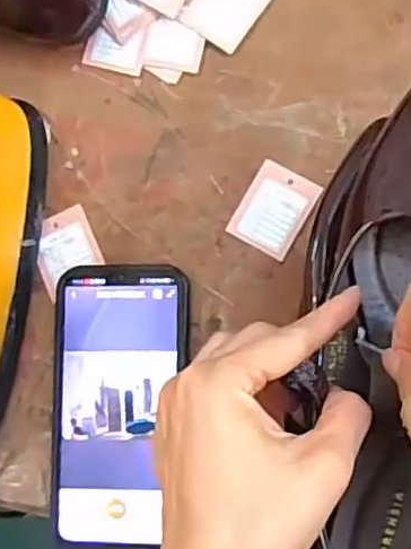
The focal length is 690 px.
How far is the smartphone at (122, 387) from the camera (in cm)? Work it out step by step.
Edge pixels: (124, 265), (117, 547)
Actual span across the line of sight ≈ 16.4 cm
Span in the image = sqrt((124 - 117)^2 + (547 - 265)^2) = 282 px
Depth = focal length * actual span / span in the image = 690 * 16.4 / 282 = 40.1 cm
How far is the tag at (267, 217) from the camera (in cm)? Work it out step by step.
Edge pixels: (297, 173), (254, 249)
Actual span across the line of sight ≈ 5.1 cm
Span in the image = sqrt((297 - 254)^2 + (249 - 173)^2) = 87 px
Depth = focal length * actual span / span in the image = 690 * 5.1 / 87 = 40.4 cm
